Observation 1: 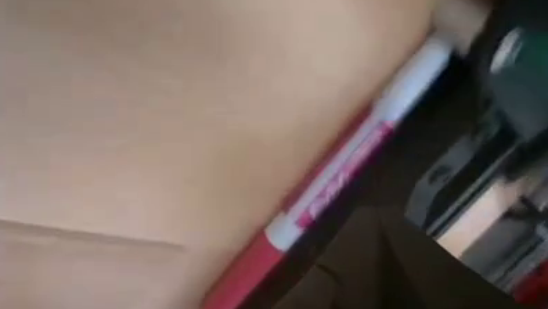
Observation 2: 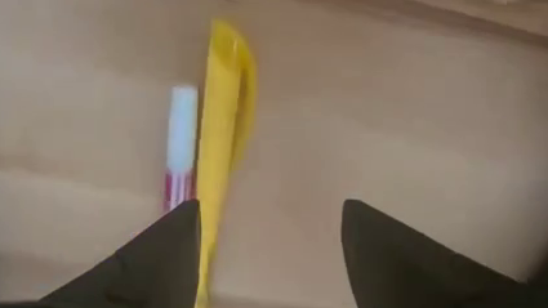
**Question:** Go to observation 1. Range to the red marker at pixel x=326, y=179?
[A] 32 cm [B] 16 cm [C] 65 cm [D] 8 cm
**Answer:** B

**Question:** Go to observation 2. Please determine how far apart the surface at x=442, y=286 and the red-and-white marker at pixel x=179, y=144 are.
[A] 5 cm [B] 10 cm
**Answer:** B

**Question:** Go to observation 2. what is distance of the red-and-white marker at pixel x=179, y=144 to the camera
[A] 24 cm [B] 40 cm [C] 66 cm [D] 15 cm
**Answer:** D

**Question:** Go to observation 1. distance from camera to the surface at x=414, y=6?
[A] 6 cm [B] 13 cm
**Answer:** B

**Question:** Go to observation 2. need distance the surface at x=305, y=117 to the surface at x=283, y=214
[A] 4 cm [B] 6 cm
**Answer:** A

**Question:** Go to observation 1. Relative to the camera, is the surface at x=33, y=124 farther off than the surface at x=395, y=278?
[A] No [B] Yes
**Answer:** B

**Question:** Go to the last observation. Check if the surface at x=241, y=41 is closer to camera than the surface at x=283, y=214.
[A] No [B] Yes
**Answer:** B

